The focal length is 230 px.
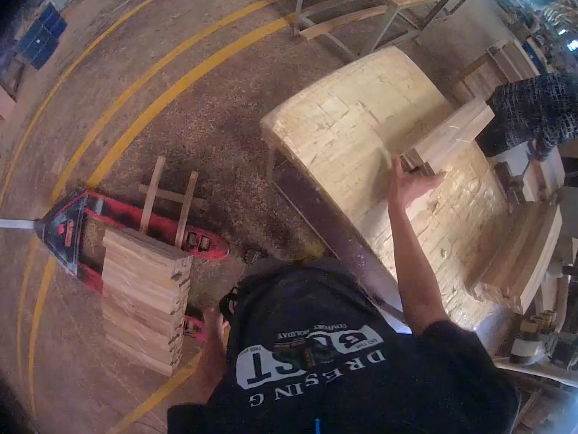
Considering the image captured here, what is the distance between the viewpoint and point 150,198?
3.798 feet

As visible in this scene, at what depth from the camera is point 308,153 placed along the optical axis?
52.9 cm

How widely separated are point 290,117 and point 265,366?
518 millimetres

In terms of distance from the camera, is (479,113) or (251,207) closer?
(479,113)

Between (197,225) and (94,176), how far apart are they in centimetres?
99.3

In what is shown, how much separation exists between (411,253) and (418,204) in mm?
209

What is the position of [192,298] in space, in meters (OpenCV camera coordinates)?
(-0.628, 0.518, 1.319)

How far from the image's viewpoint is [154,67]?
1.263m

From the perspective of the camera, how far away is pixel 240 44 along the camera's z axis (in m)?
1.463

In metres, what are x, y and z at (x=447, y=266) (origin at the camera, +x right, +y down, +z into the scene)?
(0.468, 0.150, 0.553)

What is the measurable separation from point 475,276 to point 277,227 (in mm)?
1074

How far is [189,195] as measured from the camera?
120.0 cm

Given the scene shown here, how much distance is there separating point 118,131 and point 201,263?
1192mm

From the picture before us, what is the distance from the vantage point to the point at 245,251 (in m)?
1.364

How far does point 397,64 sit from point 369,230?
1.813ft

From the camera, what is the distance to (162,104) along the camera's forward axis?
1.354 meters

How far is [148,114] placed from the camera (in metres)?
1.343

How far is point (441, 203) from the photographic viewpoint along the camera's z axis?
56.0 centimetres

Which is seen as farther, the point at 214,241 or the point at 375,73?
the point at 214,241

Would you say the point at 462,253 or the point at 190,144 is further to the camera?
the point at 190,144

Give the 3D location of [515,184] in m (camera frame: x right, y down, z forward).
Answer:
(0.966, -0.142, 0.612)
